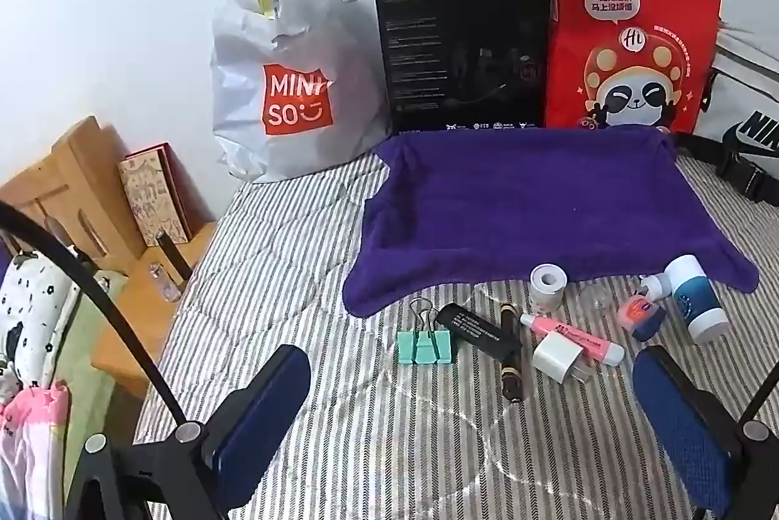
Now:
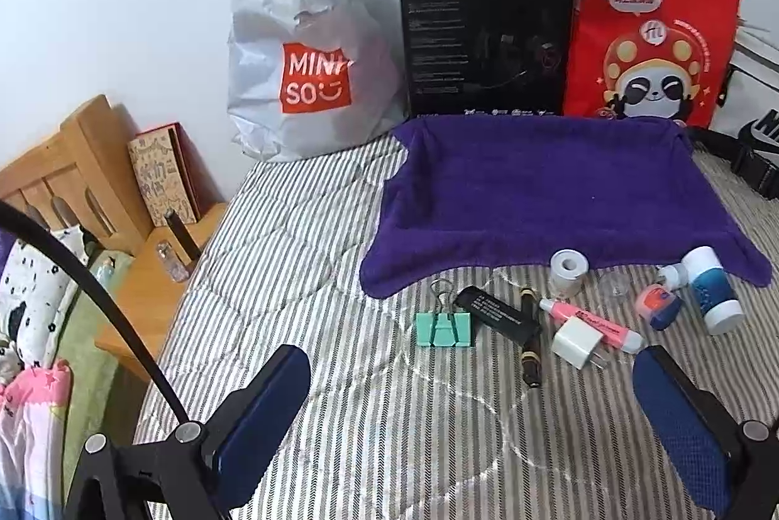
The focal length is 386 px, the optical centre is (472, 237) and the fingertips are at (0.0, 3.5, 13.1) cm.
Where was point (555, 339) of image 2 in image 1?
[535, 354]
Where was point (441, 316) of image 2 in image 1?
[422, 334]
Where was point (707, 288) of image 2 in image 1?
[690, 296]
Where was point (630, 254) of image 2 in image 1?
[612, 266]
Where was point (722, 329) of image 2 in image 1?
[706, 338]
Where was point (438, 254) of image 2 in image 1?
[420, 272]
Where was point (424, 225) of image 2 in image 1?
[405, 243]
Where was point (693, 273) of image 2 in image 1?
[676, 282]
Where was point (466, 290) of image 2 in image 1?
[446, 307]
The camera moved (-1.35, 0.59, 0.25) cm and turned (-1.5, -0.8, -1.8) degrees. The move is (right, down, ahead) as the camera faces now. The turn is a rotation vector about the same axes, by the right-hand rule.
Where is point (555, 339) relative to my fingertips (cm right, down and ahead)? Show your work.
In image 1: (535, 354)
Lens distortion: too large to triangulate
Depth by eye ≈ 26.9 cm
Right of the camera ≈ 6.0 cm
Down from the camera ≈ 7.3 cm
Offset = (right, down, depth) - fingertips = (6.0, 7.3, 26.9) - (0.0, 3.5, 13.1) = (6.0, 3.8, 13.8) cm
Between the fingers? no
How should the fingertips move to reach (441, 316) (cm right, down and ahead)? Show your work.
In image 1: (422, 334)
Lens distortion: too large to triangulate
Depth by eye ≈ 29.4 cm
Right of the camera = (x - centre x) × depth / focal length = (441 - 472) × 29.4 / 386 = -2.4 cm
Down from the camera = (y - centre y) × depth / focal length = (316 - 237) × 29.4 / 386 = 6.0 cm
Offset = (right, down, depth) - fingertips = (-2.4, 6.0, 29.4) - (0.0, 3.5, 13.1) = (-2.4, 2.5, 16.3) cm
Between the fingers? no
